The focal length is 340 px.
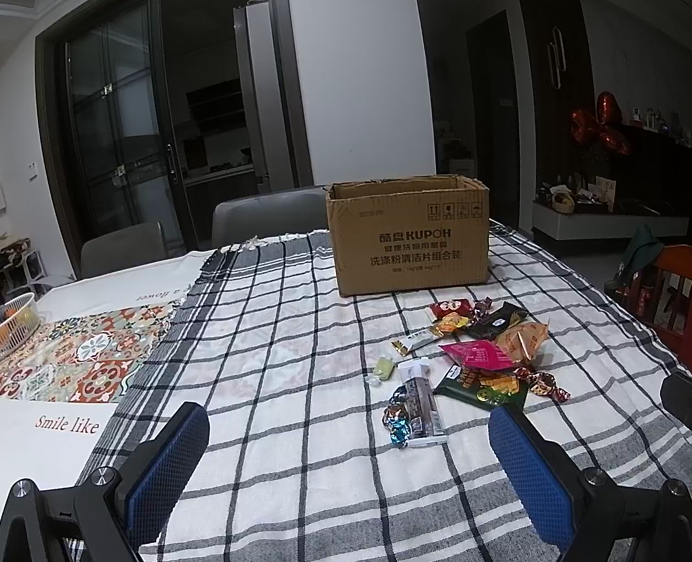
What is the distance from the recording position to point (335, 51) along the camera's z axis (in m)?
1.303

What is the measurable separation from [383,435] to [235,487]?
138 mm

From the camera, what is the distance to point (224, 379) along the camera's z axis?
37.3cm

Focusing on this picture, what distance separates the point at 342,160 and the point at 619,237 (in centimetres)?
234.3

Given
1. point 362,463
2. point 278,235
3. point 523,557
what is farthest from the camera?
point 278,235

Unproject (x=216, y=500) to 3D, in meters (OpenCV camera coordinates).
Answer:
(-0.110, 0.180, 0.223)

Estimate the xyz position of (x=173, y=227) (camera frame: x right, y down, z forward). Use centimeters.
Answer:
(-96.3, -31.5, 171.4)

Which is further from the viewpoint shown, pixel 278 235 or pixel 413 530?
pixel 278 235

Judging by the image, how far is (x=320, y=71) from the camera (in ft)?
4.407

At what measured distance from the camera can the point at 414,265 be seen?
49.4cm

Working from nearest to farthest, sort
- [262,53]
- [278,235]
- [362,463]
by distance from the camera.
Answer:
[362,463], [278,235], [262,53]

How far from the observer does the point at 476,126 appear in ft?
10.604

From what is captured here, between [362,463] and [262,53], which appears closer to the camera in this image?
[362,463]

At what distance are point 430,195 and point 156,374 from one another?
44.5 centimetres

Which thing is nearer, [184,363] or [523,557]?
[523,557]

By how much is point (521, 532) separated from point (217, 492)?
0.244 m

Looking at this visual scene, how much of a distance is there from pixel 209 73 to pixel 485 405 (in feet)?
13.058

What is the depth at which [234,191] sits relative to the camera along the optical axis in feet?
11.174

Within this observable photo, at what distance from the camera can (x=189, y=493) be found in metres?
0.228

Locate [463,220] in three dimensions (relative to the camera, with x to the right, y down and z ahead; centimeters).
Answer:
(16.8, -8.9, 46.2)

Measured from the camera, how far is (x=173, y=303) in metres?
0.592

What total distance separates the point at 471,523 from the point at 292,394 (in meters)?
0.220

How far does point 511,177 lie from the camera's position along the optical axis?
278.1 cm
